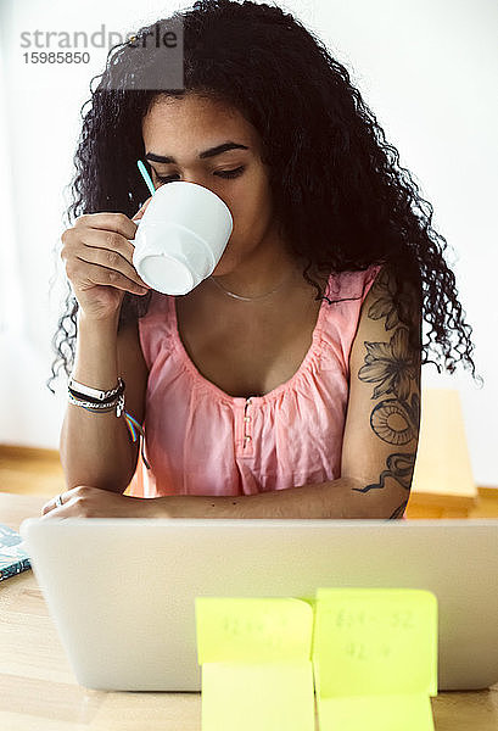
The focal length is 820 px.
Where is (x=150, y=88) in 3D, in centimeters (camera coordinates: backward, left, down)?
(-113, 14, -38)

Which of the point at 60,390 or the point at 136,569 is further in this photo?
the point at 60,390

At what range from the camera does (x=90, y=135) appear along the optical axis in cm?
128

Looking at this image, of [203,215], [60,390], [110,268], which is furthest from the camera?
[60,390]

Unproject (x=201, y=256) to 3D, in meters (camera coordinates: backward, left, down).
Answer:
(-0.84, 0.05, -0.11)

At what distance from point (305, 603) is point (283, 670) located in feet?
0.20

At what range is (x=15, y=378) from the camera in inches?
111

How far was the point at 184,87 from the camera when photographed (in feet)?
3.60

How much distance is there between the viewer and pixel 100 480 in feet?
3.93

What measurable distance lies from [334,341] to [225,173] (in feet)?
0.96

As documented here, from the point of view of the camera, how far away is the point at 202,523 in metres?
0.63

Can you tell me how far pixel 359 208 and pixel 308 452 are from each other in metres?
0.37

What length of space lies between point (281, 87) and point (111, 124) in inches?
10.6

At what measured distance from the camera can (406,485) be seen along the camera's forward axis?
111cm

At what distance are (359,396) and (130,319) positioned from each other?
1.23ft

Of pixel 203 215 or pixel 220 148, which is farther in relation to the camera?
pixel 220 148

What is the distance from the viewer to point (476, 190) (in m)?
1.27

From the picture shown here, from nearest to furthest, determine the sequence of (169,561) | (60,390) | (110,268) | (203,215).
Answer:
1. (169,561)
2. (203,215)
3. (110,268)
4. (60,390)

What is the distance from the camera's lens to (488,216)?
129cm

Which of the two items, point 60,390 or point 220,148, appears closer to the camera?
point 220,148

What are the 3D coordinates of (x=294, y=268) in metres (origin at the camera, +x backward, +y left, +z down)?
(-1.28, -0.07, -0.15)

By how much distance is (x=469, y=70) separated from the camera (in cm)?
122

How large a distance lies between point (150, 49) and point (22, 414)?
186cm
